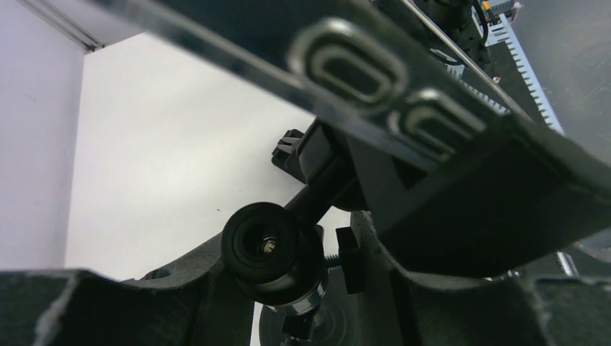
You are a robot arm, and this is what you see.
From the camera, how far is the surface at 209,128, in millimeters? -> About 576 mm.
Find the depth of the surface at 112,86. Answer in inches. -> 26.9 in or so.
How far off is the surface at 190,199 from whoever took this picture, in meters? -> Somewhere near 0.543 m.
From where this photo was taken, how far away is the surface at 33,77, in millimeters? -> Roughly 622 mm.
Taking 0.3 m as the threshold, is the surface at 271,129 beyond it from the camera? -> yes
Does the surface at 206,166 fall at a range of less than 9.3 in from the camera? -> no
